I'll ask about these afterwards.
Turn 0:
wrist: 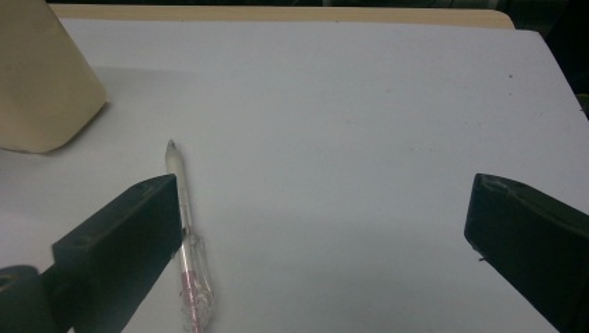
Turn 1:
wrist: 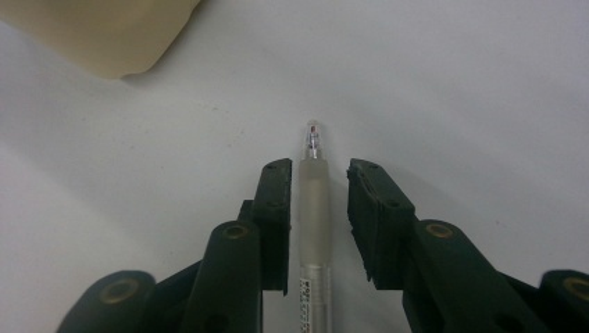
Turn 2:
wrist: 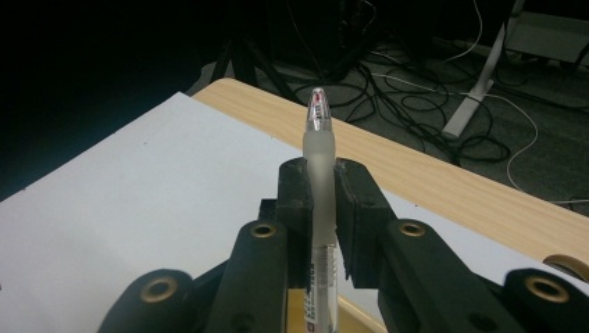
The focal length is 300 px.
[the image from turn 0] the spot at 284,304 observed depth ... 0.156 metres
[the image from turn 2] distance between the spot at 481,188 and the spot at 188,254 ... 0.320 metres
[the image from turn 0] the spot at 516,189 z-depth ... 0.074 metres
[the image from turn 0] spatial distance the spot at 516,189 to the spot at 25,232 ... 0.269 metres
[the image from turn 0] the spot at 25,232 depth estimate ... 0.201 metres
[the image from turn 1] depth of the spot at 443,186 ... 0.120 metres
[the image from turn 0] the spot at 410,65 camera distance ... 0.286 metres
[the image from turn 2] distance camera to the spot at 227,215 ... 0.325 metres
